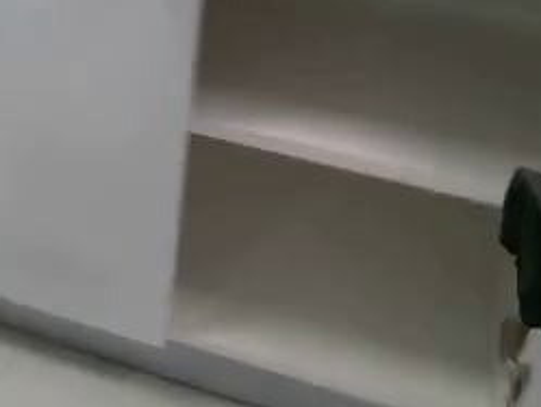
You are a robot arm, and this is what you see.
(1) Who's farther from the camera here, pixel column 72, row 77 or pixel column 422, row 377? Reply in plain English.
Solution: pixel column 422, row 377
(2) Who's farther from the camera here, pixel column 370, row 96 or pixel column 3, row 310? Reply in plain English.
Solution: pixel column 3, row 310
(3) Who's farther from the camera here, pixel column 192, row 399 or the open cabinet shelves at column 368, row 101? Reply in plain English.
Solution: pixel column 192, row 399
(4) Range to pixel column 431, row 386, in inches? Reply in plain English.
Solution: It's 32.4 in away.
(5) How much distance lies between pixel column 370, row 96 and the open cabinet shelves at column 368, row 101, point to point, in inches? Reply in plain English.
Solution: About 0.5 in, straight-line.
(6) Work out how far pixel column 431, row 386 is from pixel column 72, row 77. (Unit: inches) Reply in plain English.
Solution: I get 20.2 in.
